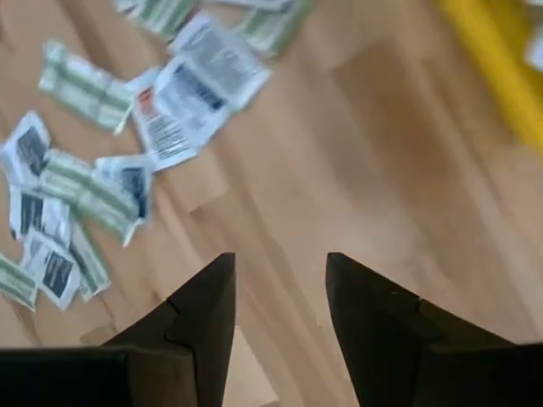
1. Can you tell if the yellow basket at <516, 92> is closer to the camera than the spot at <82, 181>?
yes
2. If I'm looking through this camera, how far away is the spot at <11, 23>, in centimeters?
About 25.2 centimeters from the camera.
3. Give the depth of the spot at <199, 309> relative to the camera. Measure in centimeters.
That's 6.9 centimeters.
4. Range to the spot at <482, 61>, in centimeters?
Maybe 18.9 centimeters.
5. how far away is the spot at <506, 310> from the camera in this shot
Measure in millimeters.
I'd say 216 millimeters.
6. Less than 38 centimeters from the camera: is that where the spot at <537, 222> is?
yes
